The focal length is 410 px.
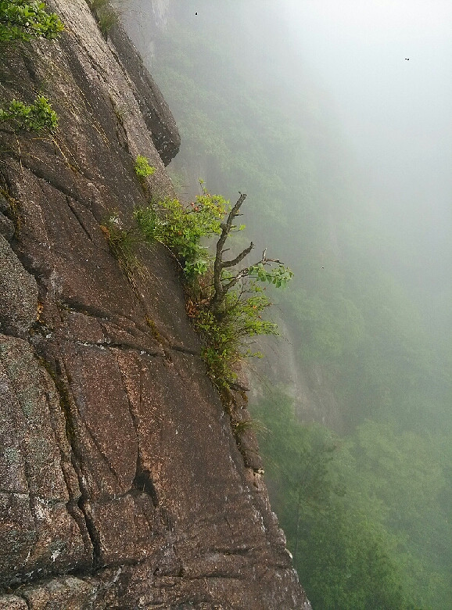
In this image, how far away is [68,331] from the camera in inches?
140

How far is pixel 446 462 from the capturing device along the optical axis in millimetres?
30625

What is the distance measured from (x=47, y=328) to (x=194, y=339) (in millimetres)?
2078

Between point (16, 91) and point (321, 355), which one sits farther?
point (321, 355)

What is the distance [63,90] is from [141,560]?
477cm

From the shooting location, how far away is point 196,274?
5324 millimetres

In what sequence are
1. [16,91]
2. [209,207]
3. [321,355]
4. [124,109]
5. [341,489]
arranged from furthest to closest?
[321,355] → [341,489] → [124,109] → [209,207] → [16,91]

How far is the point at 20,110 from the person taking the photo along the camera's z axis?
308 cm

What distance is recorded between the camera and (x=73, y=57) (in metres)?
4.78

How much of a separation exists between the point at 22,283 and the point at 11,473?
1435 millimetres

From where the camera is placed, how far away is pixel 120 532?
3432mm

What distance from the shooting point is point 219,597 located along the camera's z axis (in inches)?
167

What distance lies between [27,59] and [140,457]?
4.06 meters

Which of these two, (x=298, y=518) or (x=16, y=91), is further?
(x=298, y=518)

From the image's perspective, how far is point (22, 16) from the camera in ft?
9.27

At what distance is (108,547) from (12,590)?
0.75m

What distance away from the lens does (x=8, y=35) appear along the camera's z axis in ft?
9.48

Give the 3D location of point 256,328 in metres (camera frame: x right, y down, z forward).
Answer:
(0.38, 0.30, 5.14)

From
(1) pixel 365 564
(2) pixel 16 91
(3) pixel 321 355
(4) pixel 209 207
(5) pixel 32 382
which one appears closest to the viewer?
(5) pixel 32 382

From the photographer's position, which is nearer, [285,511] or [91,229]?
[91,229]

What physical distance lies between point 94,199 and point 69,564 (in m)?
3.33

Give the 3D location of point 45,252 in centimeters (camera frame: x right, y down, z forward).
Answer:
(-159, -46, 357)

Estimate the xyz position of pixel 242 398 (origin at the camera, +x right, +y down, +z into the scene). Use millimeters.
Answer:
(264, 1465, 6363)
